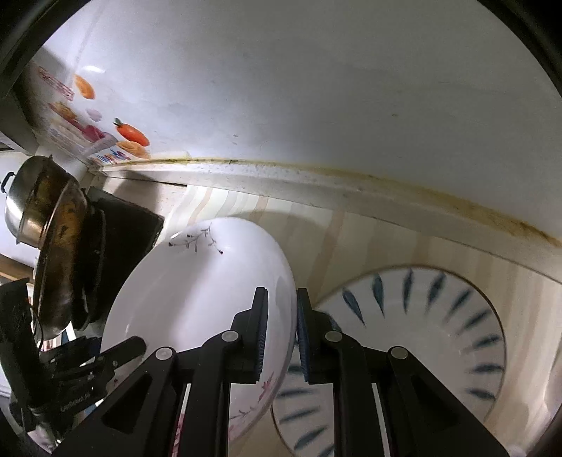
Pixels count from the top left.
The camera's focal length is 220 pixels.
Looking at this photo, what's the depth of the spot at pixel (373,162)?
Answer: Approx. 5.5 inches.
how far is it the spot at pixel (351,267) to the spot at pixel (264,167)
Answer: Approx. 4.4 inches.
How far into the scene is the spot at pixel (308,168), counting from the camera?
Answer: Approx. 6.6 inches.
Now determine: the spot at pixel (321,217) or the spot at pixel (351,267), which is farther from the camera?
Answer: The spot at pixel (321,217).
